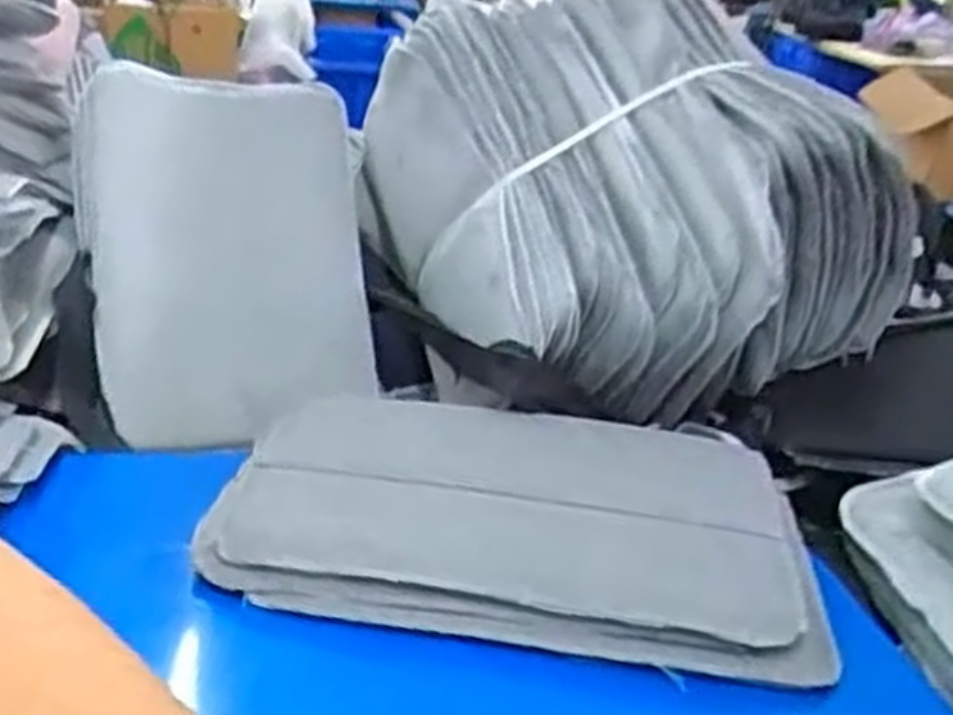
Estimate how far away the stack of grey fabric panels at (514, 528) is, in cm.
74.1
